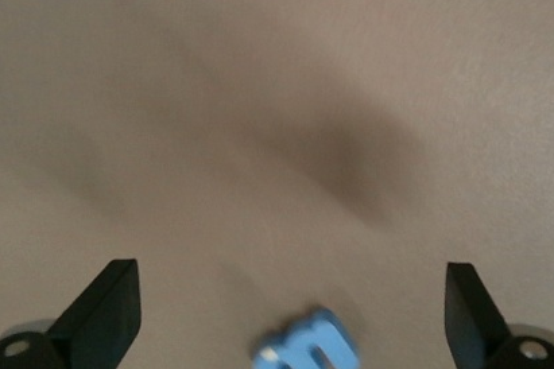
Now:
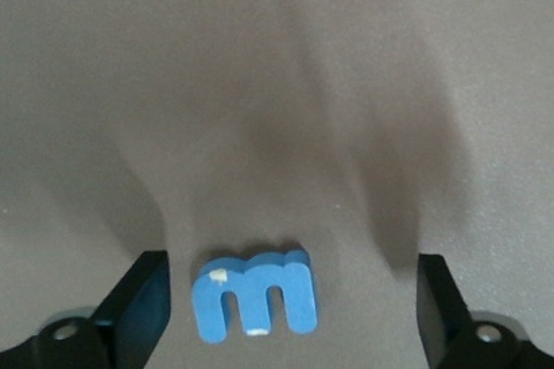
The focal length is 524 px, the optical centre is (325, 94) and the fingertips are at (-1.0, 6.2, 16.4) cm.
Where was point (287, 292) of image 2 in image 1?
[324, 347]
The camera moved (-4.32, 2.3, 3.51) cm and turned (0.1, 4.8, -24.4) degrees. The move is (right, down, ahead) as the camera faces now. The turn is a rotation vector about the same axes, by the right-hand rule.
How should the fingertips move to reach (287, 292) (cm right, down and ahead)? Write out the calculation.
In image 1: (324, 347)
Lens distortion: small
With the camera's turn undone = (324, 347) rotated by (-0.1, -4.8, 24.4) degrees = (175, 319)
Parallax in x = 175 − 287 = -112 px
Pixels from centre = 175 − 325 = -150 px
Depth = (focal length × move right − pixels from centre × move ahead) / parallax = (524 × (-4.32) − (-150) × 3.51) / (-112) = (-2263.68 − (-526.5)) / (-112) = -1737.18 / (-112) = 15.5 cm
Right of the camera = (x − centre x) × depth / focal length = (287 − 325) × 15.5 / 524 = -1.1 cm
Down from the camera = (y − centre y) × depth / focal length = (292 − 94) × 15.5 / 524 = 5.9 cm
From the fingertips = (right, down, depth) − fingertips = (-1.1, 5.9, 15.5) − (-1.0, 6.2, 16.4) = (-0.1, -0.3, -0.9) cm
Between the fingers? yes
